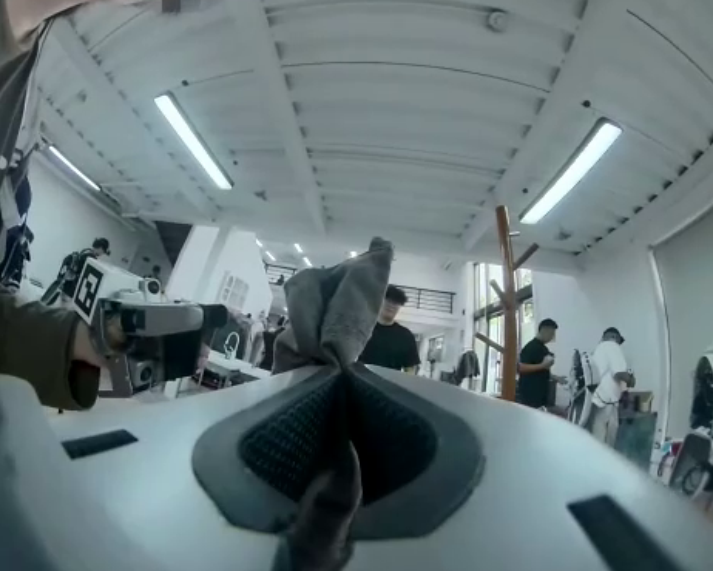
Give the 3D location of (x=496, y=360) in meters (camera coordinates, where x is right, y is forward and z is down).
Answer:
(3.581, 5.570, 2.011)

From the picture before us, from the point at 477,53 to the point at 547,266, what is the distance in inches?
120.63

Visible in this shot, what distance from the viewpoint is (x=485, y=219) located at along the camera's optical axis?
7.586 ft

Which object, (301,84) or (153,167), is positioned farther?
(153,167)

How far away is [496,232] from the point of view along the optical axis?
8.984ft

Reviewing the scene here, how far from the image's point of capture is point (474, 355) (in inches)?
250.16

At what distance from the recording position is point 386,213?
278.5cm

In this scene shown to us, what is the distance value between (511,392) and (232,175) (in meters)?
3.224

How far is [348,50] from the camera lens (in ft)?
3.362

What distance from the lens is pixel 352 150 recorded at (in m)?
1.891

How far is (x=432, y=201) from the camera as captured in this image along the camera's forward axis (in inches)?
92.58

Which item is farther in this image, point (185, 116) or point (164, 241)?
point (164, 241)

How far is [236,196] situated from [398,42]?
2.863 meters

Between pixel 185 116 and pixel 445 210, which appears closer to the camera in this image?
pixel 185 116

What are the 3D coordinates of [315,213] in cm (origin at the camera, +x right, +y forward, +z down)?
(-50.5, 274.6, -88.0)

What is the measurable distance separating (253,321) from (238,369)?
1.232 m

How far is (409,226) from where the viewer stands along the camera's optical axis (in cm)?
297.4
